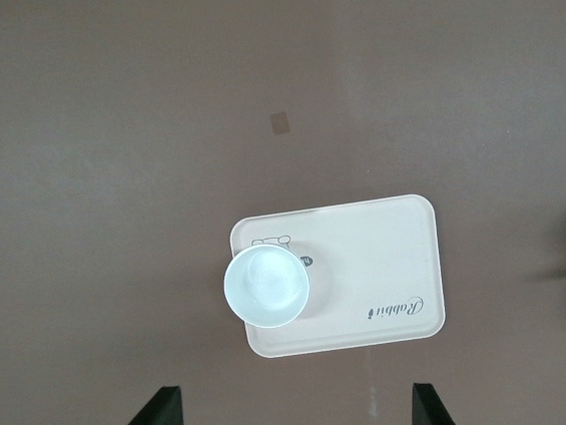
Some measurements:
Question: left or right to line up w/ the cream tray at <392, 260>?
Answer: right

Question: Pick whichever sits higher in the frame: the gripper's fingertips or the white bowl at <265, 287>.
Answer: the white bowl at <265, 287>

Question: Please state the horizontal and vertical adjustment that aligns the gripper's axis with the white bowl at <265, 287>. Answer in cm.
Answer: left 7.7 centimeters / down 3.7 centimeters

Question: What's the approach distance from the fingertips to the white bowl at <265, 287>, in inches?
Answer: 16.3 inches

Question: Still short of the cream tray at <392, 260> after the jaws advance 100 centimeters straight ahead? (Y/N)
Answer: N

